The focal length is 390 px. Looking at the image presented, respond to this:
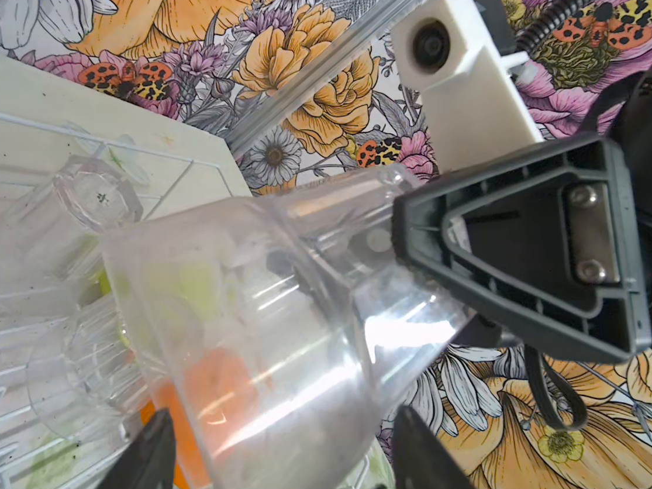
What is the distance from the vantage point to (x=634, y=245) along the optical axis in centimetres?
13.6

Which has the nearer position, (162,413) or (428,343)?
(162,413)

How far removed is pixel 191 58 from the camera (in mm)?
587

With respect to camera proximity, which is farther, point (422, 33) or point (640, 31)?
point (640, 31)

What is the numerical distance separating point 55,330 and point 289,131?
0.626 m

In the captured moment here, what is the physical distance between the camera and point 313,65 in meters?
0.783

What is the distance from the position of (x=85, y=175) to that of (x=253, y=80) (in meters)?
0.532

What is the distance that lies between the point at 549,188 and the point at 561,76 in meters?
0.675

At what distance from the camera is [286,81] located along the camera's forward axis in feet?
2.597

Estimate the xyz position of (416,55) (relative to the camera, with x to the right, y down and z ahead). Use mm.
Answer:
(41, -83, 182)

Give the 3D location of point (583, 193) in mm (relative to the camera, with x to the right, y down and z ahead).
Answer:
(79, -16, 131)

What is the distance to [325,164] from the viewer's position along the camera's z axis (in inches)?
32.12

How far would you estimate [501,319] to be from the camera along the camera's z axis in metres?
0.120

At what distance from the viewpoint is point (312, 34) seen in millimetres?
709

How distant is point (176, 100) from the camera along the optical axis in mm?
653

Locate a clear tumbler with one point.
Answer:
(272,296)

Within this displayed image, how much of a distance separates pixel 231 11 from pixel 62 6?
0.755 ft

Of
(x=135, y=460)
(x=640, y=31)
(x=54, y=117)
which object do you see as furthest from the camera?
(x=640, y=31)
